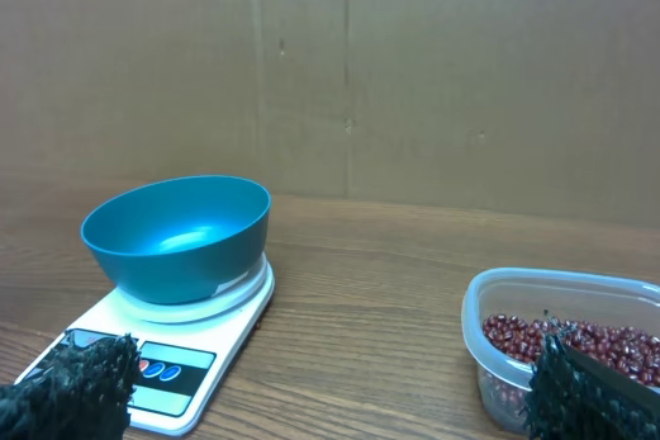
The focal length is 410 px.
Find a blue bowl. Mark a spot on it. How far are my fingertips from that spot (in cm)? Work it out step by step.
Where the fingertips would meet: at (337, 361), depth ≈ 9.5 cm
Blue bowl: at (174, 236), depth ≈ 45.1 cm
Ahead = object depth − fingertip depth = 45.1 − 9.5 = 35.6 cm
Right of the fingertips ≈ -18.0 cm
Down from the fingertips ≈ -0.6 cm
Distance = √(ahead² + right² + down²) = √(35.6² + (-18.0)² + (-0.6)²) = 39.9 cm
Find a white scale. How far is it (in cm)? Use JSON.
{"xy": [191, 336], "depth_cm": 34.1}
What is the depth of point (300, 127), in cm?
63.6
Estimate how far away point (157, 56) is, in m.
0.655
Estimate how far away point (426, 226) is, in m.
0.562
